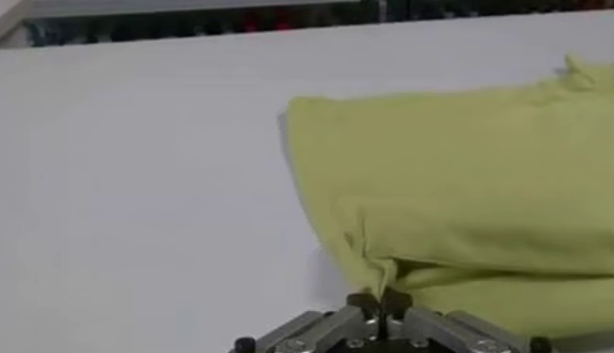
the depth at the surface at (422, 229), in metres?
About 0.263 metres
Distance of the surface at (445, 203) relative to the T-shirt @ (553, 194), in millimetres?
About 84 millimetres
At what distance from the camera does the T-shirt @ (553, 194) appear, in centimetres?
About 29.9 centimetres
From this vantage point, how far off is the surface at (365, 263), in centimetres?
About 25.9 centimetres
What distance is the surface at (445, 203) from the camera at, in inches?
About 11.3 inches
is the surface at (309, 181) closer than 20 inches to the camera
Yes
